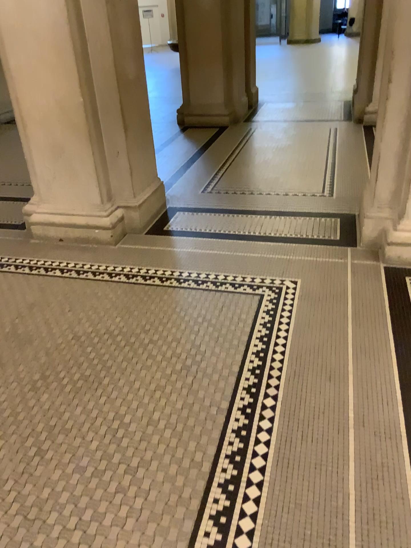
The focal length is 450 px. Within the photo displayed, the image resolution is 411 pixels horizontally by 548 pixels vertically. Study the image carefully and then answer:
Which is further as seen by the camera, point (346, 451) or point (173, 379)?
point (173, 379)

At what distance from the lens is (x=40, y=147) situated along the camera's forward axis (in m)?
3.36

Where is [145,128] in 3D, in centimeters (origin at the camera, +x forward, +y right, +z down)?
(370, -48, -114)

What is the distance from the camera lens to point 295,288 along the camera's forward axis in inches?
109

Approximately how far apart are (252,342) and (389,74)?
1.80m

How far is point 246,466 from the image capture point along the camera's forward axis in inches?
68.0

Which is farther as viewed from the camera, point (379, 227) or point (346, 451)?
point (379, 227)

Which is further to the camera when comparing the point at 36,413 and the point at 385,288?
the point at 385,288

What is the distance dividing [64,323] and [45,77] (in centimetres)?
169

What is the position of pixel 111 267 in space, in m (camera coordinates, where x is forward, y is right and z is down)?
(3.14, -0.64, 0.00)

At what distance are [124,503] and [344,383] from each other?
1.07 meters

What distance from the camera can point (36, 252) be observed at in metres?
3.43

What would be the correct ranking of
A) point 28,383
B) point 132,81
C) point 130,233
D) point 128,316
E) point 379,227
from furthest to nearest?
point 130,233 → point 132,81 → point 379,227 → point 128,316 → point 28,383

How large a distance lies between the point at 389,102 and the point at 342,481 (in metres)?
2.15

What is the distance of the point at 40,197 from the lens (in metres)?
3.57

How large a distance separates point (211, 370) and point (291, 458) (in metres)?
0.59

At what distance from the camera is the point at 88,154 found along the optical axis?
3.28 m

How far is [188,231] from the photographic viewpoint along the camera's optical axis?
3.63 m

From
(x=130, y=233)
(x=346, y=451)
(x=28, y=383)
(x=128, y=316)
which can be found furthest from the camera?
(x=130, y=233)

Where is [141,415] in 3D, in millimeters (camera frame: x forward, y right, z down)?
(1976, -275, 640)

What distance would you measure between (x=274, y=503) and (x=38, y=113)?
2894 mm

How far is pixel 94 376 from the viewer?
2.21m

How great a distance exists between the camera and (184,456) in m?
1.78
